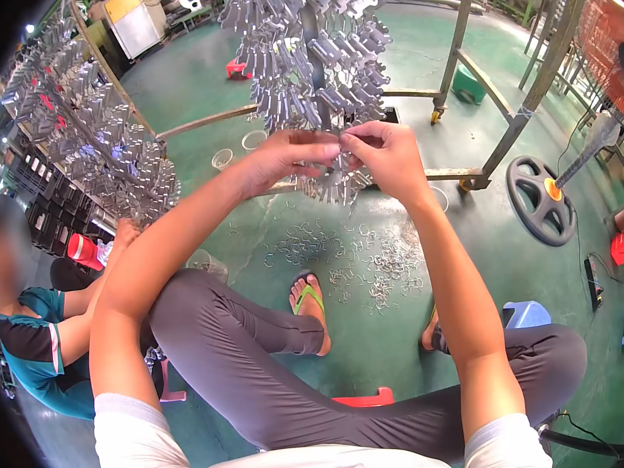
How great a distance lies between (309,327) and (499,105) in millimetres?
839

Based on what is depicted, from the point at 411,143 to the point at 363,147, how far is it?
0.200 ft

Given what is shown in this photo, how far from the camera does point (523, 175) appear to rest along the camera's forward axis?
2.571 ft

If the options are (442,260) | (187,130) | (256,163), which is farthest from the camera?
(187,130)

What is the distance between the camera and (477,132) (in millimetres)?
909

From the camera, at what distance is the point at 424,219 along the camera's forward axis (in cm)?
26.2

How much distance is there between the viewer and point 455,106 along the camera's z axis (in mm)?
977

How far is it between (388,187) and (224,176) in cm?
20.1

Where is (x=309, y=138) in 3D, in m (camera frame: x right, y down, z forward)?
(-0.006, -0.143, 0.341)

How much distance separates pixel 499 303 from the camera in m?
0.63

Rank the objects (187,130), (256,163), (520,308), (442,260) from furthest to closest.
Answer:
(187,130), (520,308), (256,163), (442,260)

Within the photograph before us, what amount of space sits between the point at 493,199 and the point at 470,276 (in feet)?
2.65

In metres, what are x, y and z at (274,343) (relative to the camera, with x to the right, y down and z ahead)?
(-0.078, 0.219, 0.442)

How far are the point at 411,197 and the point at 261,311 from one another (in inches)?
13.73

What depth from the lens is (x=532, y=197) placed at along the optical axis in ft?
2.44

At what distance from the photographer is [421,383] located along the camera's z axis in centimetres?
58.9

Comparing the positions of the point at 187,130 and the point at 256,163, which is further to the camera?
the point at 187,130

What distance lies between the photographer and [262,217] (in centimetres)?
89.8

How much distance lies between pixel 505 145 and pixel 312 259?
73.7 cm

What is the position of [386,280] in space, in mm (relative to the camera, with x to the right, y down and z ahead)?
(238, 151, 739)

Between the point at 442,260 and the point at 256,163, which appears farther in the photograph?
the point at 256,163

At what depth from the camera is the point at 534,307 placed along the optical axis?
0.48 meters
